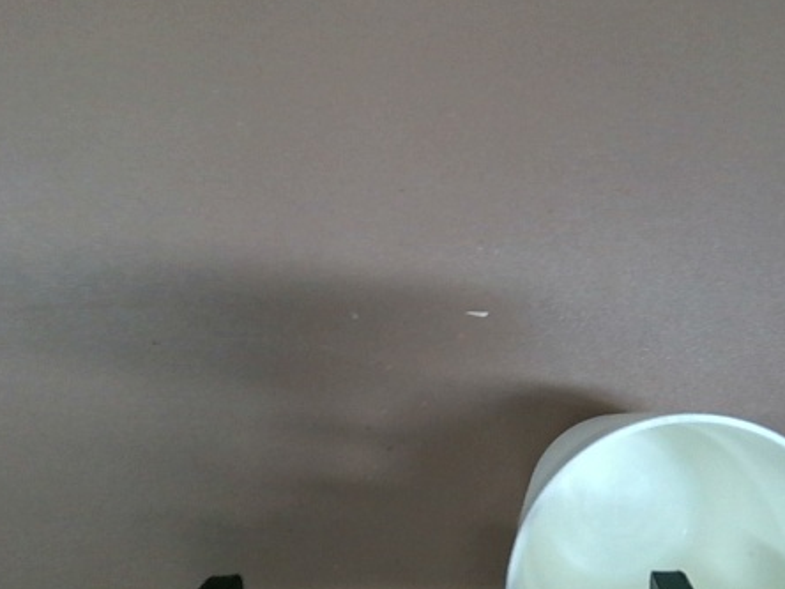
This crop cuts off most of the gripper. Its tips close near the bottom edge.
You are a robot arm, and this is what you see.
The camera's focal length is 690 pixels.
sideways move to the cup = 2.9 inches to the right.
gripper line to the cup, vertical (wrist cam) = 0.3 inches up.
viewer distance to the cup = 7.8 inches.
